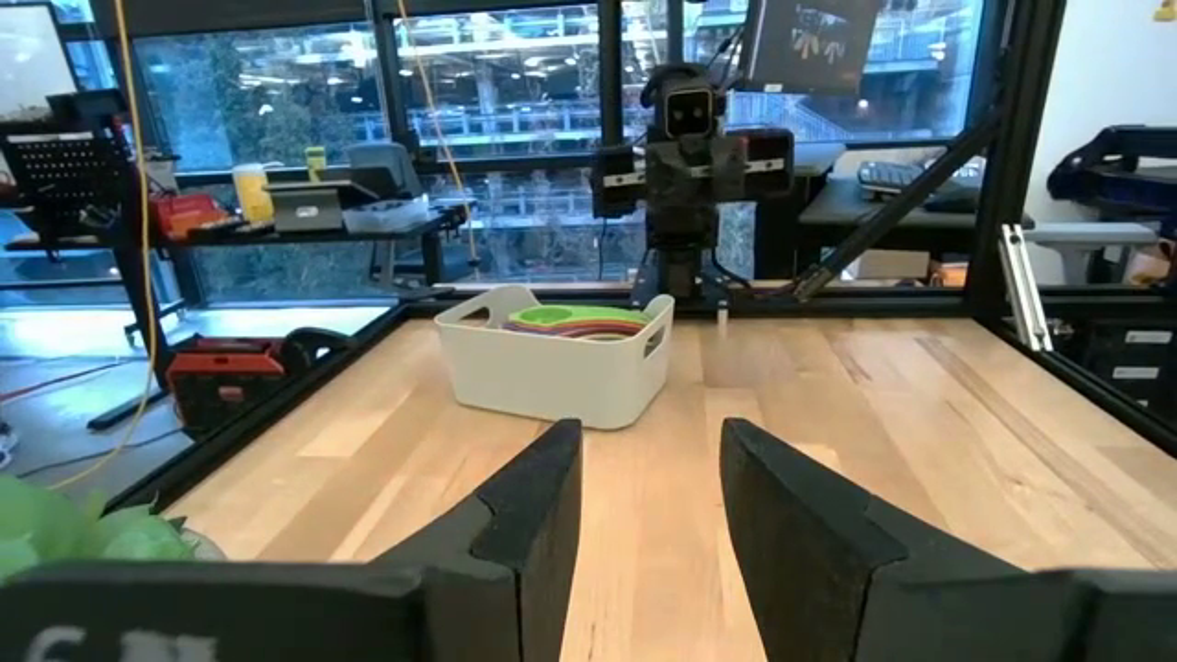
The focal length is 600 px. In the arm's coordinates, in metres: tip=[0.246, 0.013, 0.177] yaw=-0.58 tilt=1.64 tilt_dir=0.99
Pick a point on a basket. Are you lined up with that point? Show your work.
Basket: pixel (554, 376)
Where the gripper would land, going straight down: below the picture
Offset right in the picture ≈ -0.045 m
Offset up in the picture ≈ 0.359 m
Picture right, in the arm's axes = (cos(yaw), sin(yaw)) = (cos(-0.58), sin(-0.58)) = (0.836, -0.548)
Picture up, in the arm's axes = (-sin(yaw), cos(yaw)) = (0.548, 0.836)
Move = offset right × picture right + offset up × picture up = -0.045 × (0.836, -0.548) + 0.359 × (0.548, 0.836) = (0.159, 0.325) m
Goal = tip + move = (0.246, 0.013) + (0.159, 0.325) = (0.405, 0.338) m
Distance to move = √(0.159² + 0.325²) = 0.362 m
Lined up (within 0.02 m)? 0.362 ≥ 0.02, so no
